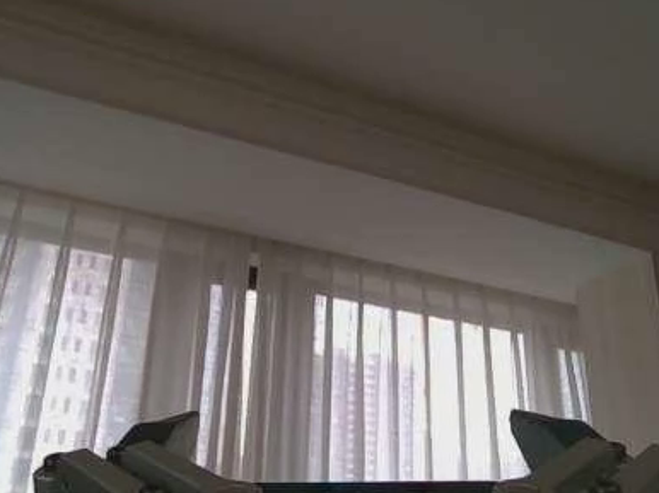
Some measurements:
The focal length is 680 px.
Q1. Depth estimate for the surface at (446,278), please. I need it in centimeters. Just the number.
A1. 325.8

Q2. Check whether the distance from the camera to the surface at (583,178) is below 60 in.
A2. No.

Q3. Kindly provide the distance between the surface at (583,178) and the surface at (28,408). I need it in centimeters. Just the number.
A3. 214.6

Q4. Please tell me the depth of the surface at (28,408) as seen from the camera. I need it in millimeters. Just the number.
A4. 2260

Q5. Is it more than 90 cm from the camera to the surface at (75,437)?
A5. Yes.

